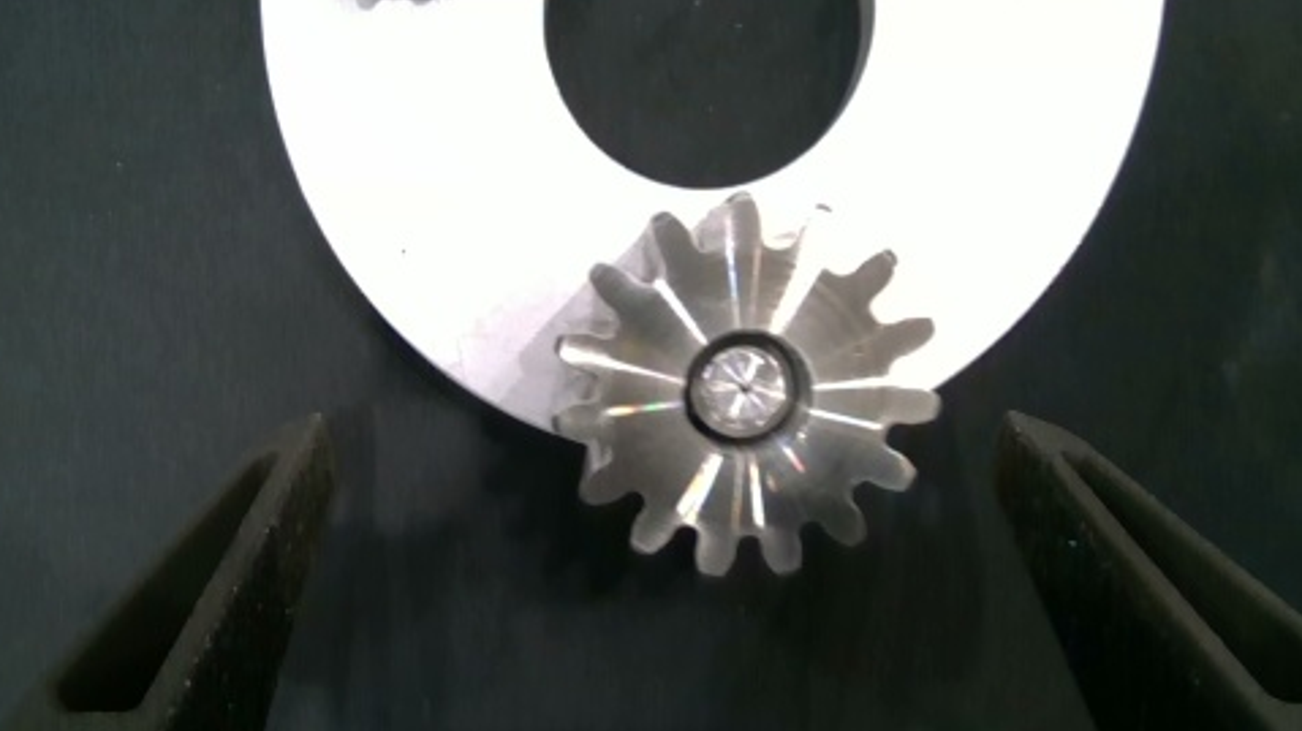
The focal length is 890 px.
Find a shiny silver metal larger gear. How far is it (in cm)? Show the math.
Pixel: (735, 417)
Endpoints: (692, 529), (802, 228)
Size in the image = √((802 - 692)² + (529 - 228)²) = 320 px
True size ≈ 4.1 cm
Distance from the camera = focal length × true size / size in the image = 890 × 4.1 / 320 = 11.4 cm
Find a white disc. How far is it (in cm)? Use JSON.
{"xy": [474, 205], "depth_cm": 13.9}
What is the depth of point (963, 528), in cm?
15.4
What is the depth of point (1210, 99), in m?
0.139
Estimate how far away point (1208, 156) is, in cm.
14.0
